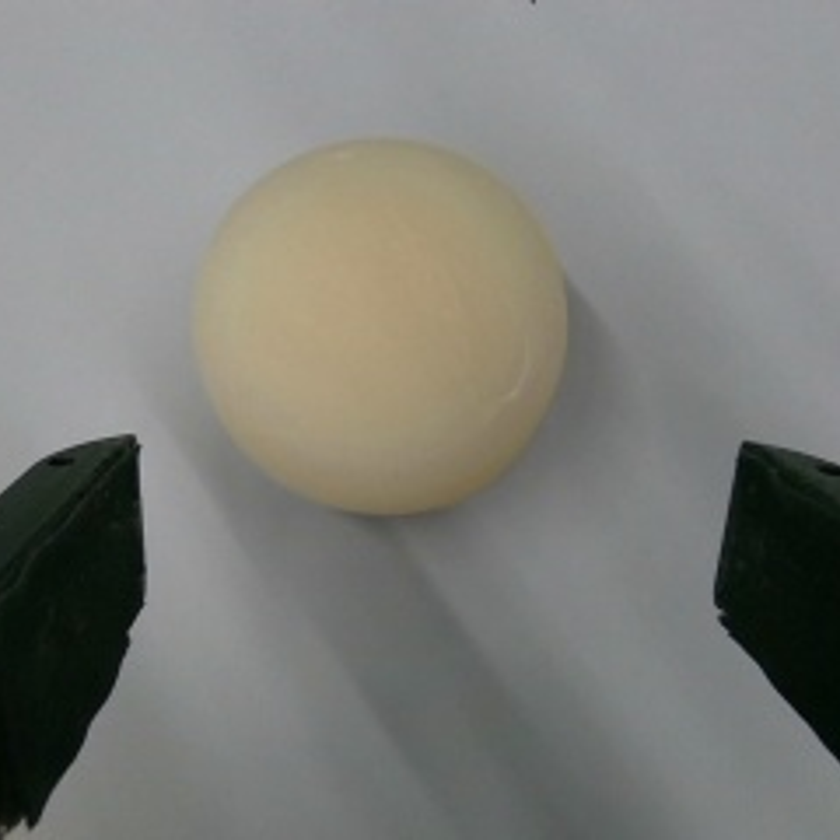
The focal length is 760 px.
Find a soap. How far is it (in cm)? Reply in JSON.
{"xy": [383, 327], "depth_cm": 12.3}
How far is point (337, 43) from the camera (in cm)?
17.3
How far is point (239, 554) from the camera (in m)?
0.149
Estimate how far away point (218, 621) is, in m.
0.147
